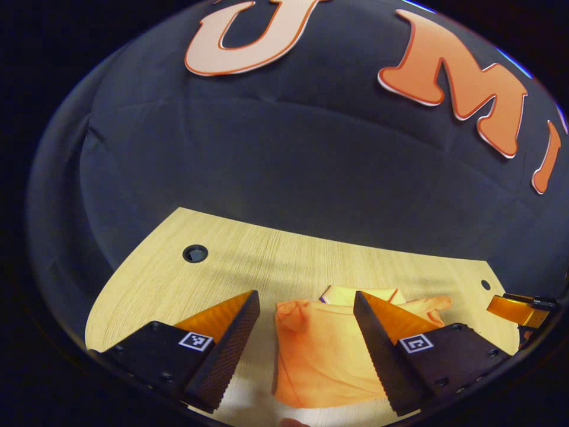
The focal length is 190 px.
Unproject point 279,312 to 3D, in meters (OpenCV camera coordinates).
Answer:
(-0.013, 0.182, 0.269)

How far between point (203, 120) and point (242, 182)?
18.2 centimetres

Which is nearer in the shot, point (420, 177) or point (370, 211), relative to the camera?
point (420, 177)

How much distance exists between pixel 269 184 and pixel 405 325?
36.4cm

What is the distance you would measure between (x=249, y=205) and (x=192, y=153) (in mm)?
195

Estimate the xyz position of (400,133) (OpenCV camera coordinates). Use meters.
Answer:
(0.203, -0.166, 0.265)

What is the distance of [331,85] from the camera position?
9.74 inches

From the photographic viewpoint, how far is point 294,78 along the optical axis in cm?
25.2

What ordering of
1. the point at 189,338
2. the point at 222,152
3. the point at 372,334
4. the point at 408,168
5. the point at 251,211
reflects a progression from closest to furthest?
the point at 189,338 < the point at 372,334 < the point at 408,168 < the point at 222,152 < the point at 251,211

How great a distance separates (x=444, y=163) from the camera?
0.880ft

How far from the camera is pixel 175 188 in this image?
446mm

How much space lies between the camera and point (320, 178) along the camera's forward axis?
0.361m

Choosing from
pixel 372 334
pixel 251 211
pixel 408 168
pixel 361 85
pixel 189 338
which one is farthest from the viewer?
pixel 251 211

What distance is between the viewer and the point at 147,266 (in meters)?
0.304

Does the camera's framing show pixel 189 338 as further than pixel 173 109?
No

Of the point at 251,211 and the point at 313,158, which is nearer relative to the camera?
the point at 313,158

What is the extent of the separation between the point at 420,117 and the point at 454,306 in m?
0.488

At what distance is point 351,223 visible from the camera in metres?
0.415

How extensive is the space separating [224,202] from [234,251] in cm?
14.1

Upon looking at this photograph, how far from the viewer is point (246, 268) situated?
0.354 meters

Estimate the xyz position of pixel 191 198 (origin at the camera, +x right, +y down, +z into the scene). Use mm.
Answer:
(-250, -45, 466)

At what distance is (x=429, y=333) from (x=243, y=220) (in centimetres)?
46.0

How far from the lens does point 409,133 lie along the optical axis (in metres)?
0.259
